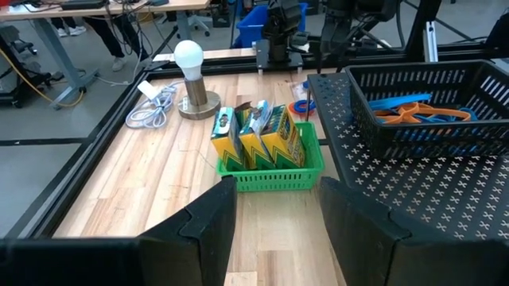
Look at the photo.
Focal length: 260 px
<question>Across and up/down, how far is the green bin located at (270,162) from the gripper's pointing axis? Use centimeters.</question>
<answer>Shift 1.0 cm to the right and 9.8 cm down.</answer>
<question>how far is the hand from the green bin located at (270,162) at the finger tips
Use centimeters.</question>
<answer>27.2 cm, roughly.</answer>
